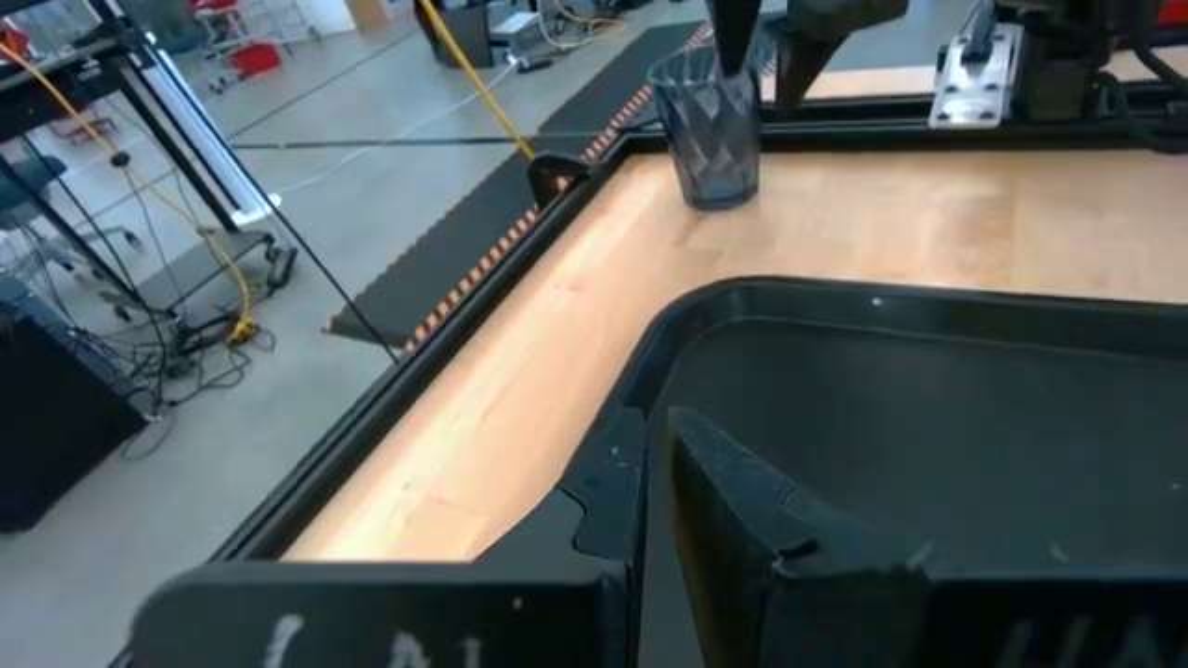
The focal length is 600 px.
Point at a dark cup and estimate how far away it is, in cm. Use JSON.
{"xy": [708, 101], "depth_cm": 45.4}
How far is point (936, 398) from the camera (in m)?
0.323
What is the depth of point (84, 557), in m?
1.587
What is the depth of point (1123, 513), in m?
0.255
